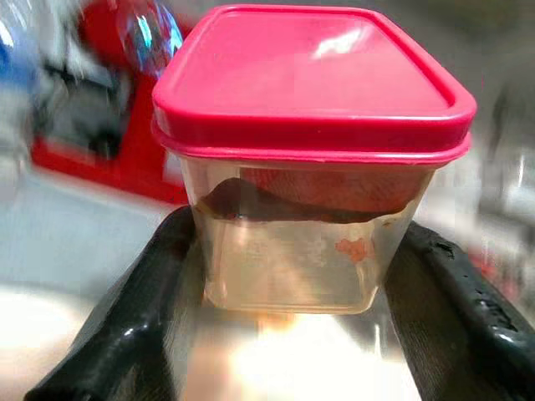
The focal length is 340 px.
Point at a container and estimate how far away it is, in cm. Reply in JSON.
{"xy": [309, 150], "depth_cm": 5.9}
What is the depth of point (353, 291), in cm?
9.4
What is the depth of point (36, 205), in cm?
31.0
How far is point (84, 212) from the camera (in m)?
0.345
